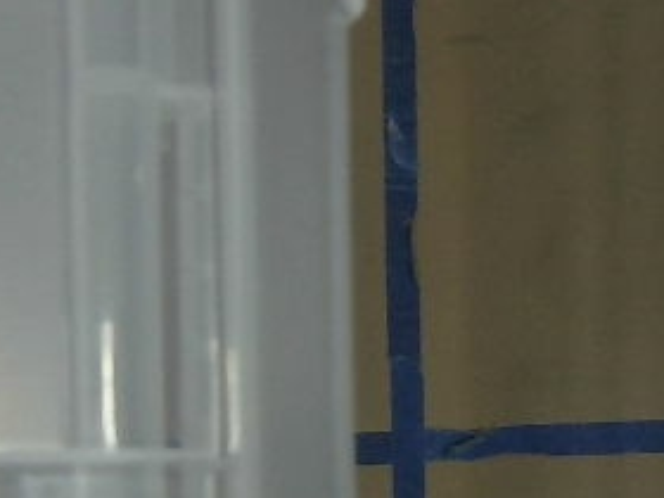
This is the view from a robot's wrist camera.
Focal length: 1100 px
The distance separating the surface at (382, 81) and the surface at (470, 390) is roughly 9 cm.
The distance separating the surface at (620, 439) and the surface at (465, 425) is roughly 5 cm.
The distance separating the surface at (624, 126) and the surface at (613, 390) is roughly 8 cm.
From where the picture was taken, the surface at (382, 81) is about 32 cm away.
